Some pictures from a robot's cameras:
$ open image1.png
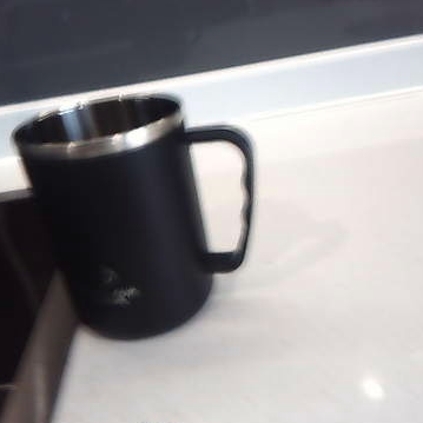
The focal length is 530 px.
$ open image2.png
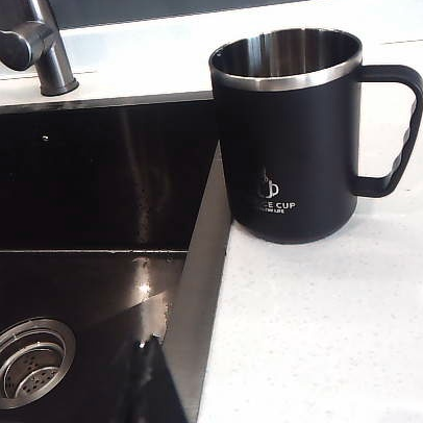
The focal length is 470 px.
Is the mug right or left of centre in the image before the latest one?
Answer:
Left
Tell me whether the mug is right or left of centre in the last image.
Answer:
Right
